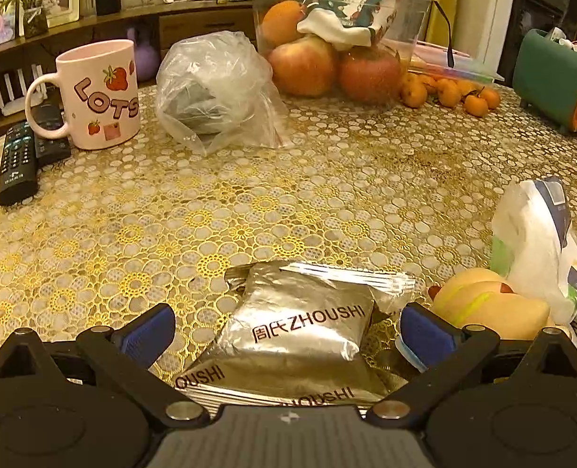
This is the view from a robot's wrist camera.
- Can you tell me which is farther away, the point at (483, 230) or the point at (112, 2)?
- The point at (112, 2).
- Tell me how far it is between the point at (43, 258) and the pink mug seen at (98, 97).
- About 15.9 centimeters.
